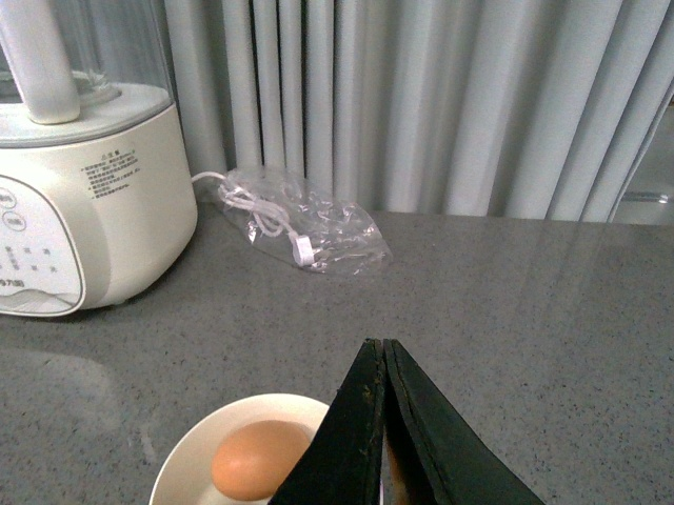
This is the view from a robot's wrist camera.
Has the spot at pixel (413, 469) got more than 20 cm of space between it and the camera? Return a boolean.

false

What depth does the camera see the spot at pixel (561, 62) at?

49.0 cm

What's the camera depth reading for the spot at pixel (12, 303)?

35.3 cm

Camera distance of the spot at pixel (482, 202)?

59.5 cm

